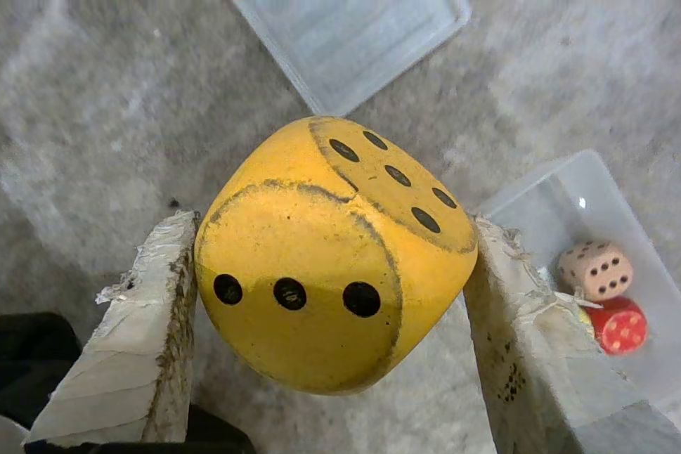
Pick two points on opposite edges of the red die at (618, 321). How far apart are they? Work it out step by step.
True size ≈ 5.4 cm
Edge pixels: (611, 300), (630, 352)
Apparent size = √((630 − 611)² + (352 − 300)²) = 55 px
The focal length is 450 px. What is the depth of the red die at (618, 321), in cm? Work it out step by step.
Depth = focal length × true size / apparent size = 450 × 5.4 / 55 = 44.2 cm
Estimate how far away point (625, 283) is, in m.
0.440
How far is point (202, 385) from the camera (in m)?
0.543
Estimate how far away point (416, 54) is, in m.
0.454
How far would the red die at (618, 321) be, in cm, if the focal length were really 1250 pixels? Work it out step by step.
Depth = focal length × true size / apparent size = 1250 × 5.4 / 55 = 122.7 cm
